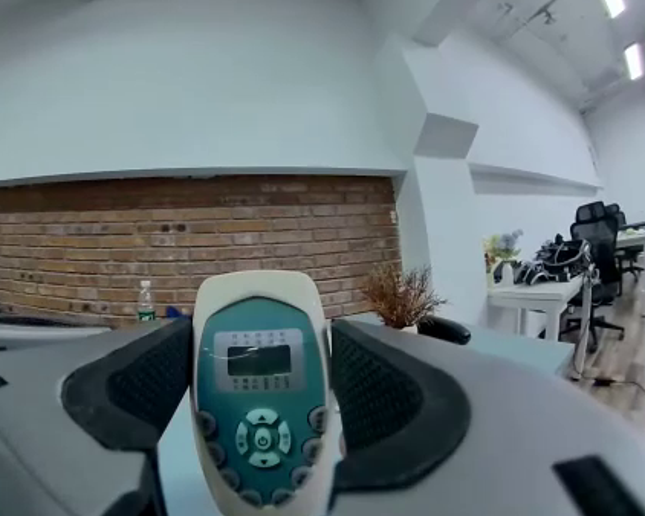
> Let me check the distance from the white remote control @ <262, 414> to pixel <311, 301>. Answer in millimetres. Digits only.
48
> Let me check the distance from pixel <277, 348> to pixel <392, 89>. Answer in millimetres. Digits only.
1379
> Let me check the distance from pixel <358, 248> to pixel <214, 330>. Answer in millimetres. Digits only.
1097
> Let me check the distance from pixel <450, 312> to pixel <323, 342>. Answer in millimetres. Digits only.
1218
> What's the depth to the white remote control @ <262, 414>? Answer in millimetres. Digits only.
80
